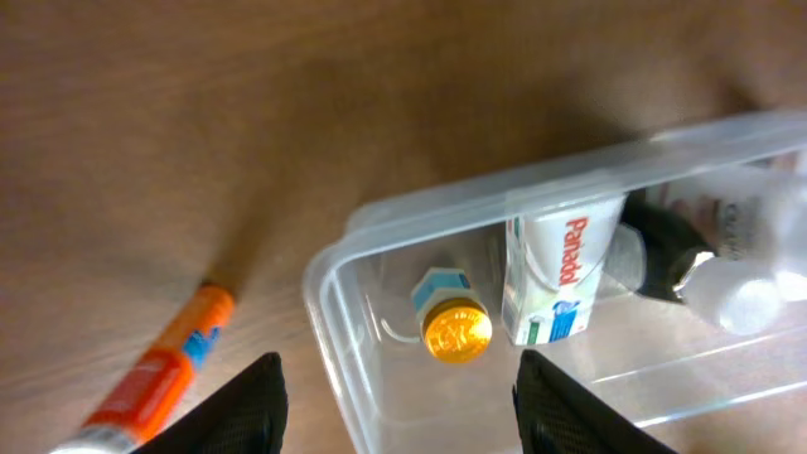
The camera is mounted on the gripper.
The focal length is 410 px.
**In which direction, leftward or rightward from the camera, would a sideways sweep of the white cap @ [729, 291] bring it into contact with the gold lid?**
leftward

**As the camera sees it, on which side, right or left, is the gold lid free to be touched without a sideways swipe also catching the white cap @ [729, 291]?**
left

